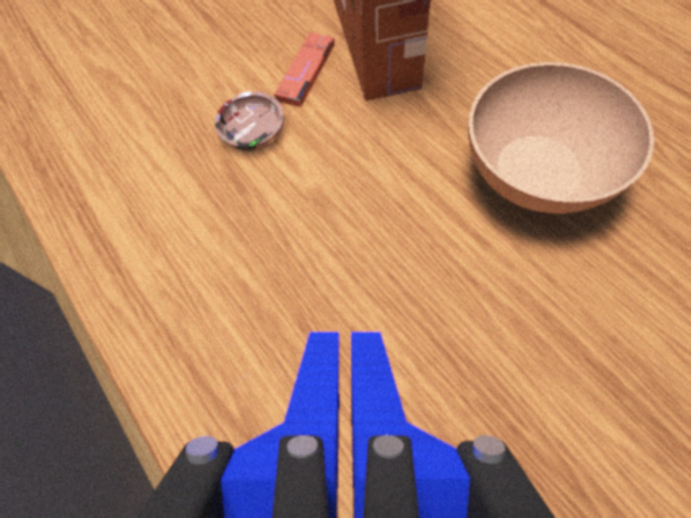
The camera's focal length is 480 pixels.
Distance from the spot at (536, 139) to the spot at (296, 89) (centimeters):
18.2
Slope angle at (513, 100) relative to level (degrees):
61
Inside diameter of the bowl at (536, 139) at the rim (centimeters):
10.3
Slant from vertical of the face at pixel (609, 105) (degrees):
18
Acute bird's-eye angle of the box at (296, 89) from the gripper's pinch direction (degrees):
69
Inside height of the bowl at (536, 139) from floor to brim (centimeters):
4.2
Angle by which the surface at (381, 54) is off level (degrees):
90
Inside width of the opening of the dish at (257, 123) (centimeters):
4.6
